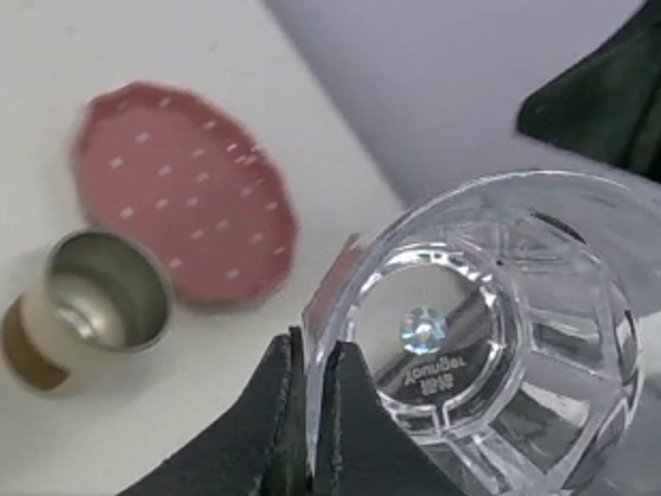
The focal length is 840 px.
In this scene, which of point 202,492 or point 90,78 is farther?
point 90,78

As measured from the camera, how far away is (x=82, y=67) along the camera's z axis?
0.667m

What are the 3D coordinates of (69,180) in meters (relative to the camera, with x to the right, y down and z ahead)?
(-0.186, -0.048, 0.603)

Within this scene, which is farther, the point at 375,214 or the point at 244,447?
the point at 375,214

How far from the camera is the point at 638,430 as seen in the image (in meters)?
0.180

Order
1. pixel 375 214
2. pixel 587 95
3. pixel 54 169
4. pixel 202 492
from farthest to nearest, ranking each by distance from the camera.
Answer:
1. pixel 375 214
2. pixel 54 169
3. pixel 587 95
4. pixel 202 492

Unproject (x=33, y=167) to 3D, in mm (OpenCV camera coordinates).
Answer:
(-206, -55, 586)

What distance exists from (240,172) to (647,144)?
1.465 ft

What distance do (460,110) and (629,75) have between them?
56.5cm

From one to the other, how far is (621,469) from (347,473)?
0.380ft

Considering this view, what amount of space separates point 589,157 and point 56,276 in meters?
0.333

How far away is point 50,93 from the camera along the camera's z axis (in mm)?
631

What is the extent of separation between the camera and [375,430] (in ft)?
0.324

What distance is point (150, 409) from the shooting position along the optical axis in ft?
1.811

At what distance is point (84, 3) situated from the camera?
0.706 m

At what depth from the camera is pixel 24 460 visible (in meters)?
0.479

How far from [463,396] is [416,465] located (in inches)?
4.38

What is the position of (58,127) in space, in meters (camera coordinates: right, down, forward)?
(-0.198, -0.088, 0.619)

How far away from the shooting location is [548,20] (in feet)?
2.580

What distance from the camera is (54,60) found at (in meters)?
0.648

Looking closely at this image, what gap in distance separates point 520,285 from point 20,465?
0.375m

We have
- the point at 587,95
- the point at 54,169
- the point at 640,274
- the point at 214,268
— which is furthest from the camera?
the point at 214,268

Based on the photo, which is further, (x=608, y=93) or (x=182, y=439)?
(x=182, y=439)
